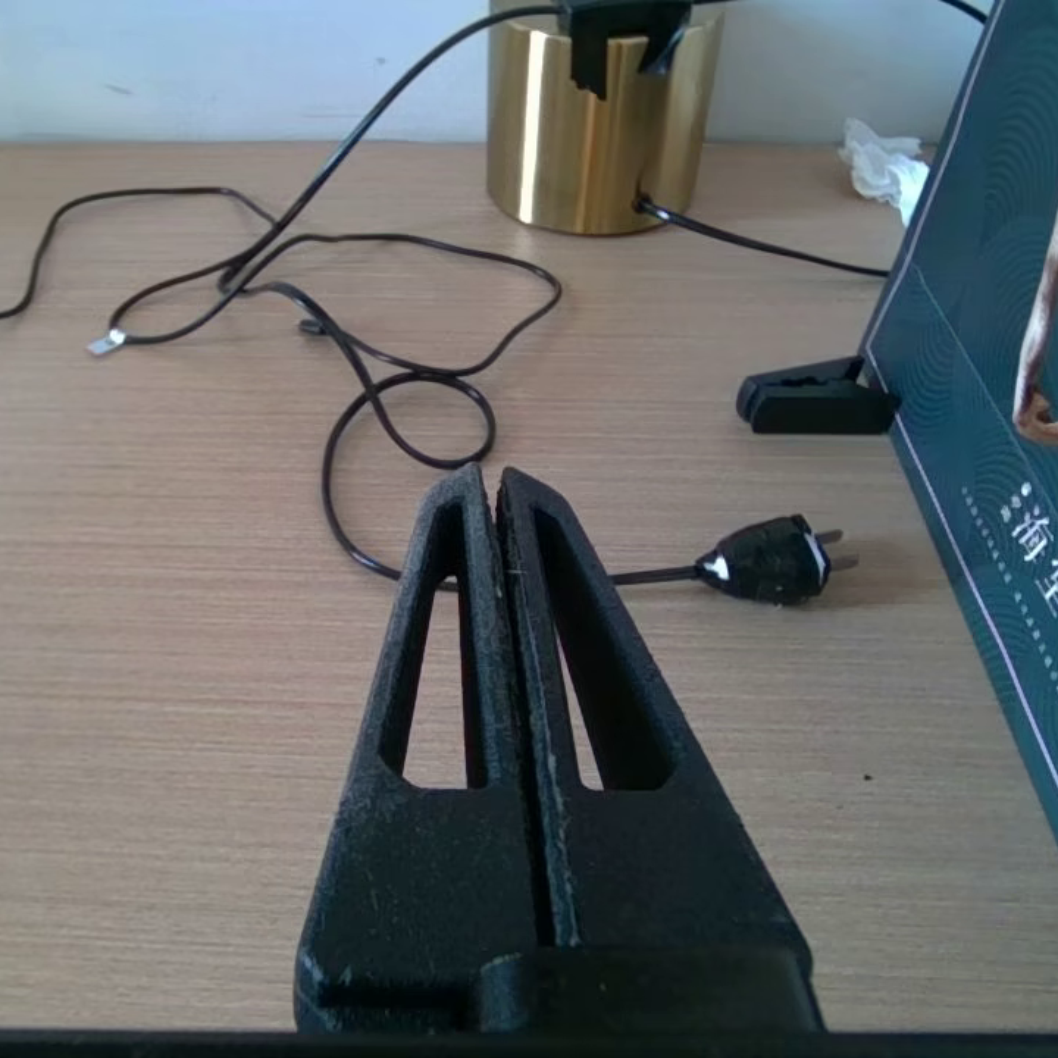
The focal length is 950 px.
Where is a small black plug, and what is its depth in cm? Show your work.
Position in the image: (770, 563)
Opposite edges: (764, 523), (787, 602)
Size in pixels = sqrt((787 - 764)**2 + (602 - 523)**2) = 82 px
True size ~ 2.8 cm
Distance = focal length * true size / size in pixels = 950 * 2.8 / 82 = 32.4 cm
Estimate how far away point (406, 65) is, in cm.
55.3
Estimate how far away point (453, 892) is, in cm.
7.2
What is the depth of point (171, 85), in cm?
56.8
